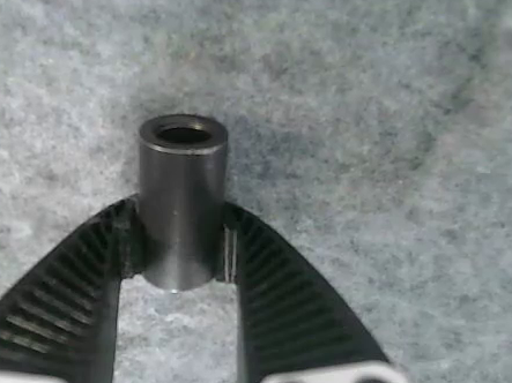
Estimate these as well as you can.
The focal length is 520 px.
(1) From this photo, how wide is the upright black sleeve? A rough figure will do.
Solution: 0.02 meters.
(2) How long is the upright black sleeve at its longest point? A rough figure will do.
Solution: 0.04 meters.
(3) Depth reading at the upright black sleeve? A rough figure will do.
Solution: 0.10 meters.
